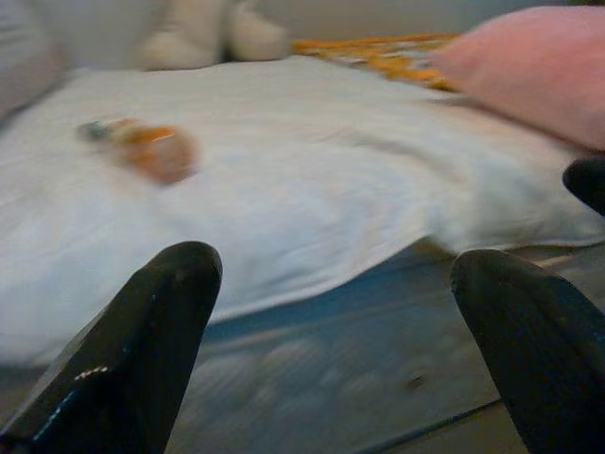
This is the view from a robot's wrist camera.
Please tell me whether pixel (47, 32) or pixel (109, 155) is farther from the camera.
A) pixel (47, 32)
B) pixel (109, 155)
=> A
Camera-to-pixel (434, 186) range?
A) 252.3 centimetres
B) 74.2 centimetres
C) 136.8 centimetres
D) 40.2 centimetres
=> D
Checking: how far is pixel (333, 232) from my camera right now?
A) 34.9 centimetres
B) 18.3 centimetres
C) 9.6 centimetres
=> A
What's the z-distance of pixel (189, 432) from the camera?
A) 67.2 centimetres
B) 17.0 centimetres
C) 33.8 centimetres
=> C
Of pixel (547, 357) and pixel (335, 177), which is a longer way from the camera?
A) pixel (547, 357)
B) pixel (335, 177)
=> B
